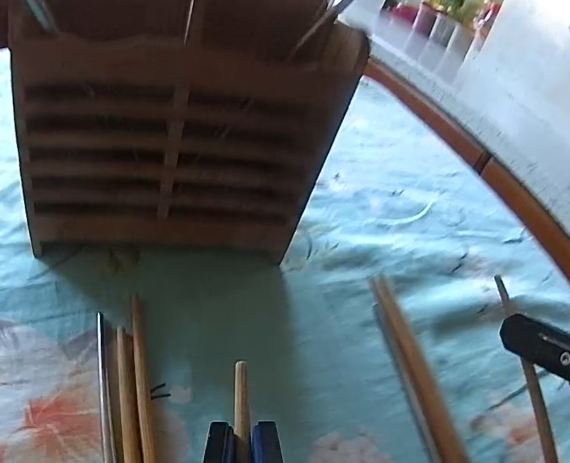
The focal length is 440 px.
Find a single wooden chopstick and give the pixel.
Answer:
(241, 397)

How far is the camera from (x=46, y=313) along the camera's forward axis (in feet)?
0.584

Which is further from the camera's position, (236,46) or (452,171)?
(452,171)

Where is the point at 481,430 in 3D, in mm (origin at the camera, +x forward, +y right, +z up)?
(204, 110, -101)

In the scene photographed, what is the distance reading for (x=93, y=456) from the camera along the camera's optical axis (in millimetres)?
137

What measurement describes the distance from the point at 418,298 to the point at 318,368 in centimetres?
9.7

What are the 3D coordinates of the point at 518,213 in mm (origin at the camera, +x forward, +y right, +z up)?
(470, 277, 34)

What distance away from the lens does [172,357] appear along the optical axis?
0.182m

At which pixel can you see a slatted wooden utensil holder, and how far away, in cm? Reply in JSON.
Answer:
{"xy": [174, 142], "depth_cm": 18.6}

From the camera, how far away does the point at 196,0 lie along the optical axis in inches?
5.96

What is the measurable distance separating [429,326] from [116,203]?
18.9cm

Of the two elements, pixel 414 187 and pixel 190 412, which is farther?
pixel 414 187

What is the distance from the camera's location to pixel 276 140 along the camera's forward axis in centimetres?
19.9

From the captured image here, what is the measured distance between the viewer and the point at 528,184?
45.1 cm

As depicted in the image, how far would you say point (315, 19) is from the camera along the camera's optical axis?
0.675 ft

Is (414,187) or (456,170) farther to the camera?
(456,170)

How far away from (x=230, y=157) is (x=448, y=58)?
79.1 centimetres

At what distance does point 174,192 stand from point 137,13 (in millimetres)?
92

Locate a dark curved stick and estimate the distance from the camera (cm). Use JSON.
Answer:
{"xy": [549, 447], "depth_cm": 18.4}

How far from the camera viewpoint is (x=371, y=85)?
60.0cm
